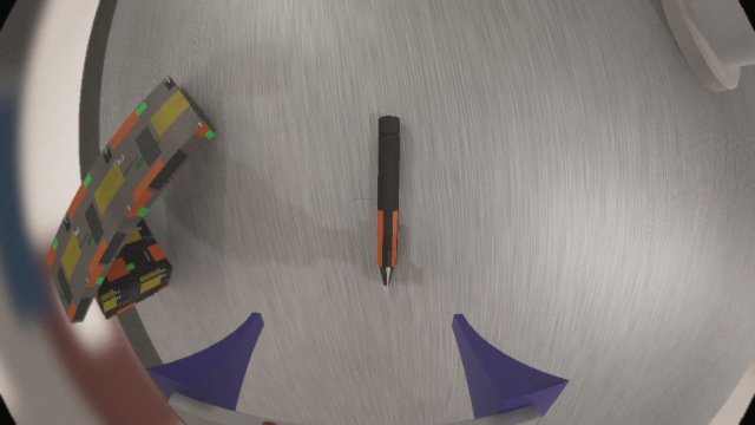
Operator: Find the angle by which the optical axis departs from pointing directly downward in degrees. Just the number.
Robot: 18
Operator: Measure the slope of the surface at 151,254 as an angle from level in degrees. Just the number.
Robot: 90
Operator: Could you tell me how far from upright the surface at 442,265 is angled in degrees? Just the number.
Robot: 90
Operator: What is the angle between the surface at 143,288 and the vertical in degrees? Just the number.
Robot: 0
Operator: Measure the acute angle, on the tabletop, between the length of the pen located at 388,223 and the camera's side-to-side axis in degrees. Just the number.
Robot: 89
